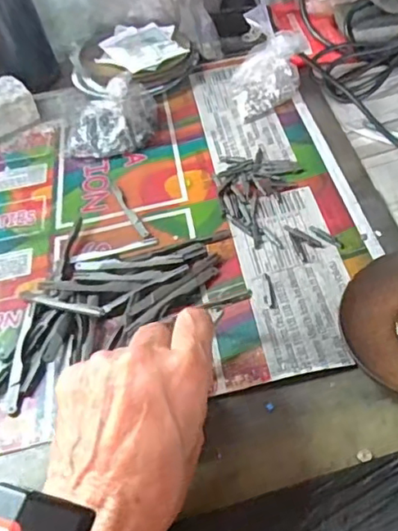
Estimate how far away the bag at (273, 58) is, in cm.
53.0
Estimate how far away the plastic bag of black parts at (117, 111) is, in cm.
51.0
